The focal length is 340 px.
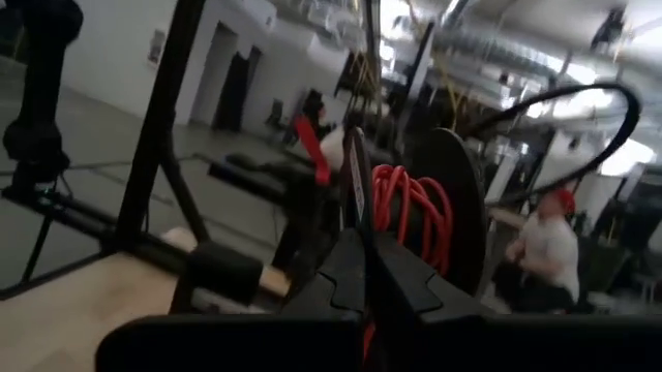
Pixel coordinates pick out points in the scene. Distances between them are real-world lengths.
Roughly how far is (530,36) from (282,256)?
4.270 metres

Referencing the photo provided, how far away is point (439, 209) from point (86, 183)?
3.200 meters

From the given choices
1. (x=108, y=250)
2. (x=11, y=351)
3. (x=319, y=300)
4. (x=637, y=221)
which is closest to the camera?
(x=319, y=300)

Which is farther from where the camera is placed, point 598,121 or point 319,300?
point 598,121

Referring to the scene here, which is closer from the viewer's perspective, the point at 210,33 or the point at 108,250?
the point at 108,250

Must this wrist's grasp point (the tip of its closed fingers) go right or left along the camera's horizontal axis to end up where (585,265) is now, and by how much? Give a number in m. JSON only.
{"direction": "right", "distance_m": 2.223}

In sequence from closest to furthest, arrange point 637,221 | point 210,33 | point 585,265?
point 585,265 → point 637,221 → point 210,33

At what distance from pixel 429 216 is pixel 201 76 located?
18.737ft

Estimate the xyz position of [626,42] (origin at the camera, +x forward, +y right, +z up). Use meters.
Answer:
(3.436, 3.017, 1.499)

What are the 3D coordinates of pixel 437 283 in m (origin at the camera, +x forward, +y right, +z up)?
(0.068, 0.021, -0.019)

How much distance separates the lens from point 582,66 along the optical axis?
3.885 meters

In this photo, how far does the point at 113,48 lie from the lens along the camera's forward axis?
4.563 meters

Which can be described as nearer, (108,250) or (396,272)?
(396,272)

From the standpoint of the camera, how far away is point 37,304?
46.7cm

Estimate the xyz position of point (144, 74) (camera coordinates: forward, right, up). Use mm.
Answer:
(4735, -2694, 1607)

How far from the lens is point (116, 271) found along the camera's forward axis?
59.4cm

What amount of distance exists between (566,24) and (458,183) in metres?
4.524

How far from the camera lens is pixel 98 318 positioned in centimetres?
48.3

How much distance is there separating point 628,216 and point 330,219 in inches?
173.14

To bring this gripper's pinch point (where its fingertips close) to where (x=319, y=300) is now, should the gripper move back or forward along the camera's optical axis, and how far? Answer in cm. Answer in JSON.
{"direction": "back", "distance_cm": 4.8}

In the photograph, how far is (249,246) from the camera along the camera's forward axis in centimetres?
277.5

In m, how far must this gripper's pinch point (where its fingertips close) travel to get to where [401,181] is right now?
0.038

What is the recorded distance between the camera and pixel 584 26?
137.25 inches

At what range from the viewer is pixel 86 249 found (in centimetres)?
62.4

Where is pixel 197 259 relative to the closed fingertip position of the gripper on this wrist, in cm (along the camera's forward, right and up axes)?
(7.3, -8.5, -2.1)

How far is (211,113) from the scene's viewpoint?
5.255m

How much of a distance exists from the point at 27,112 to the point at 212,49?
502.3 cm
